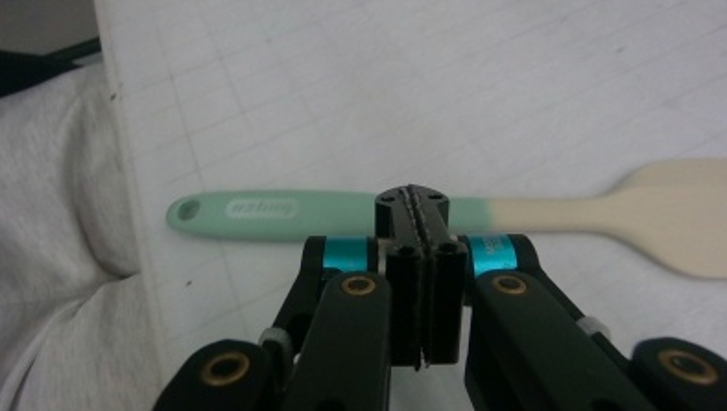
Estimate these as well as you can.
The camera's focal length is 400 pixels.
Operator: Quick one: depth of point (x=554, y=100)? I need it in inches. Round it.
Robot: 6 in
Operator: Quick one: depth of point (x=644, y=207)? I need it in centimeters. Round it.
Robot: 12 cm
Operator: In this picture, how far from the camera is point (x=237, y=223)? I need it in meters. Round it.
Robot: 0.13 m
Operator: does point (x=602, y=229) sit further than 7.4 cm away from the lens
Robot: yes
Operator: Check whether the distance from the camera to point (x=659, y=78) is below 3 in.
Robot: no
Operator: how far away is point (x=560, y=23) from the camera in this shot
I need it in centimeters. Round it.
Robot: 17 cm
